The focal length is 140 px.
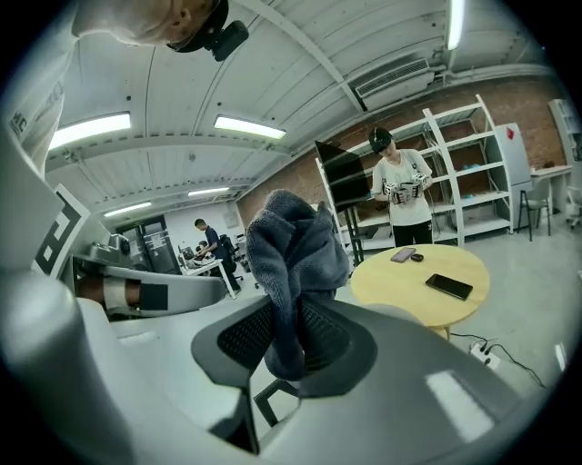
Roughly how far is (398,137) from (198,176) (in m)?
4.412

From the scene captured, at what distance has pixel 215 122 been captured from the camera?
50.86 inches

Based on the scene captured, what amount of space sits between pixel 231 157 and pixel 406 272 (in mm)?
3542

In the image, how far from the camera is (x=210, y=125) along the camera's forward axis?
5.478 feet

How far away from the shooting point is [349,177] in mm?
1444

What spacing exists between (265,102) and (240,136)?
34.71 inches

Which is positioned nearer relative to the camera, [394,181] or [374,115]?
[394,181]

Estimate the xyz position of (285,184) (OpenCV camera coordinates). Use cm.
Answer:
(-9.1, -123.9, 380.1)

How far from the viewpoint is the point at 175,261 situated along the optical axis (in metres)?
4.066

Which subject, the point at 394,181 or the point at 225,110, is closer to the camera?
the point at 394,181

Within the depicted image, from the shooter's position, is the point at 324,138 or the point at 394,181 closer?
the point at 394,181

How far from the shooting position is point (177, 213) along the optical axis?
13.455ft

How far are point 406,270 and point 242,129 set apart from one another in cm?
222.0

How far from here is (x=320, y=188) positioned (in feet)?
10.218

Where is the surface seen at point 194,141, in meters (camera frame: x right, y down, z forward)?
(-1.489, -1.382, 1.708)

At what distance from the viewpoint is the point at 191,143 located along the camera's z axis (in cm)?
167.8

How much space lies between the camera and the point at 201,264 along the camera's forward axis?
196.4 centimetres

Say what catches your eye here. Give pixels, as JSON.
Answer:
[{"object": "dark blue cloth", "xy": [293, 259]}]
